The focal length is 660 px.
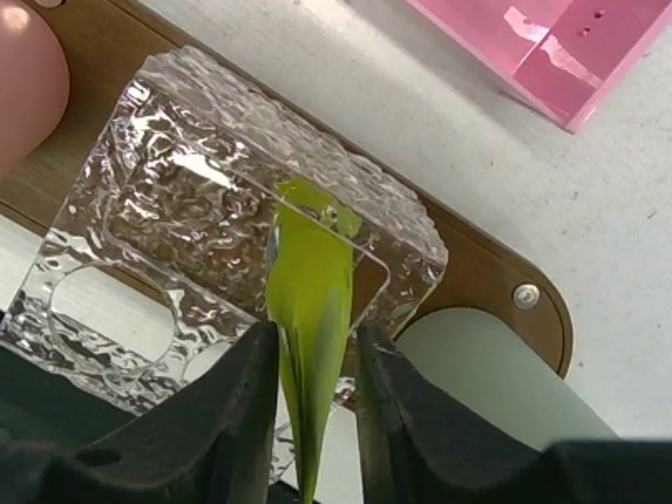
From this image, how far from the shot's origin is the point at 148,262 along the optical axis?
0.606ft

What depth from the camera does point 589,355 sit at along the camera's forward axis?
0.325 metres

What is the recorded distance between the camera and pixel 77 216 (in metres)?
0.178

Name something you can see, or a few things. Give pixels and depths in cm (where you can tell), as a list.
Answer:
- dimpled clear plastic holder (156, 201)
- oval brown wooden tray (116, 19): 23.8 cm
- glossy yellow-green toothpaste tube (311, 277): 15.3 cm

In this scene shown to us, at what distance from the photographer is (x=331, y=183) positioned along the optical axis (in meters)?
0.184

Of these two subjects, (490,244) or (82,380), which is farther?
(490,244)

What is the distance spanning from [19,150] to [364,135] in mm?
139

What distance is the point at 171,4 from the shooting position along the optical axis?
260 millimetres

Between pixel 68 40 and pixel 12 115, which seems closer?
pixel 12 115

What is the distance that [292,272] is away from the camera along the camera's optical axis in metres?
0.156

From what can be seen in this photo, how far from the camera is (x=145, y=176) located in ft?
0.574

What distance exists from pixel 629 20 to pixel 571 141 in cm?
8.0

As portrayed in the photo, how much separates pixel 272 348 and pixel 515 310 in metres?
0.173

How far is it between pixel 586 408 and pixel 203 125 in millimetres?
144

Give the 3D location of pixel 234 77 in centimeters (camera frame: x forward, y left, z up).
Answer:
(23.1, 3.6, 6.2)

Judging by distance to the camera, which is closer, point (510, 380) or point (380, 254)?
point (380, 254)

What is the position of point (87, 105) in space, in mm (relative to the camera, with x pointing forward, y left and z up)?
(249, 95, 56)

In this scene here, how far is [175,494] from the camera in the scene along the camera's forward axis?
0.179 ft
